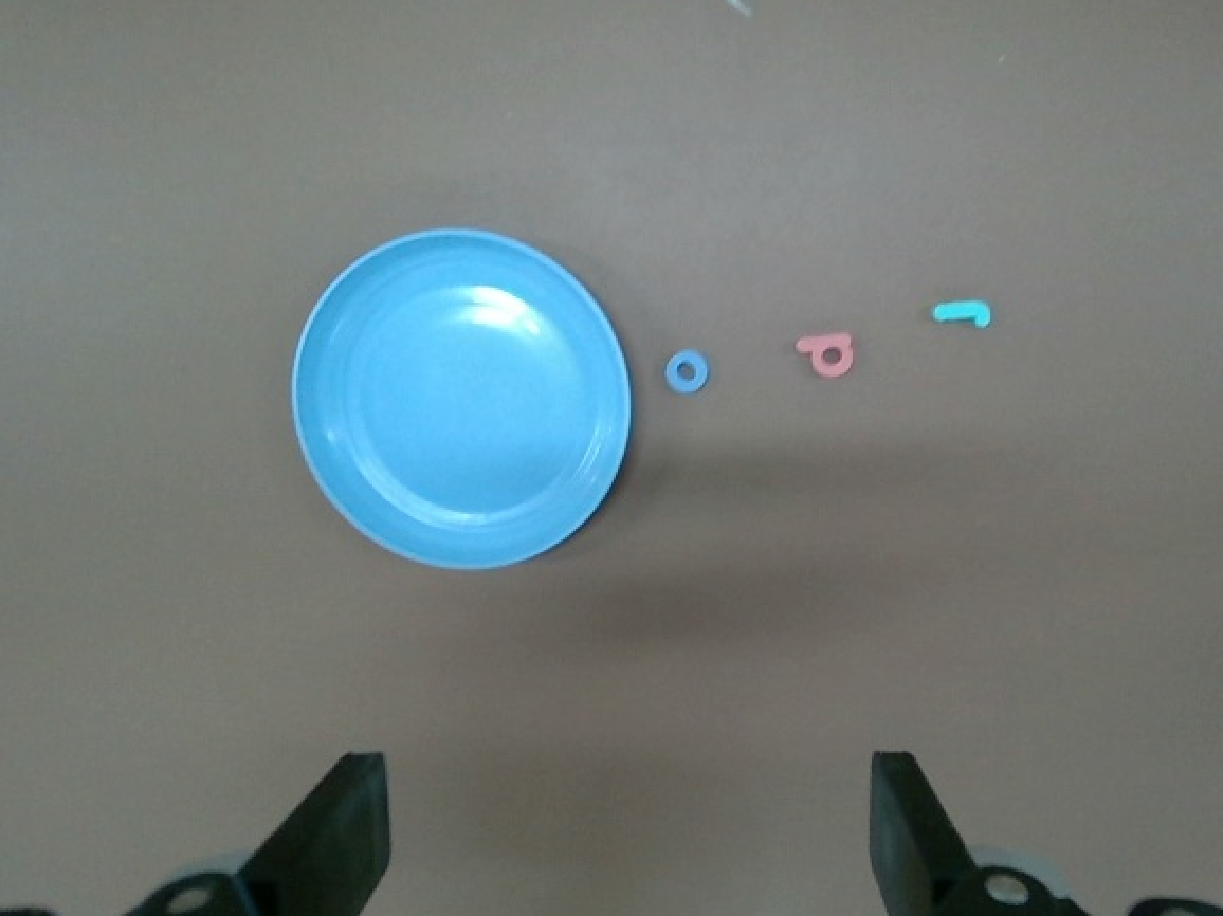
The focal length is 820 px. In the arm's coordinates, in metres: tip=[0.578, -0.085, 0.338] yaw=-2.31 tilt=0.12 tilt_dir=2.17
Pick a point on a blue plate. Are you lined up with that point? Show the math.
Blue plate: at (464, 398)
Going straight down, the gripper lands at: (682, 445)
Offset right in the picture ≈ -0.130 m
Offset up in the picture ≈ 0.032 m
Picture right, in the arm's axes = (cos(yaw), sin(yaw)) = (cos(-2.31), sin(-2.31)) = (-0.674, -0.739)
Picture up, in the arm's axes = (-sin(yaw), cos(yaw)) = (0.739, -0.674)
Move = offset right * picture right + offset up * picture up = -0.130 * (-0.674, -0.739) + 0.032 * (0.739, -0.674) = (0.111, 0.075) m
Goal = tip + move = (0.578, -0.085) + (0.111, 0.075) = (0.689, -0.010) m
Distance to move = sqrt(0.111^2 + 0.075^2) = 0.134 m
Lined up (within 0.02 m)? 0.134 >= 0.02, so no
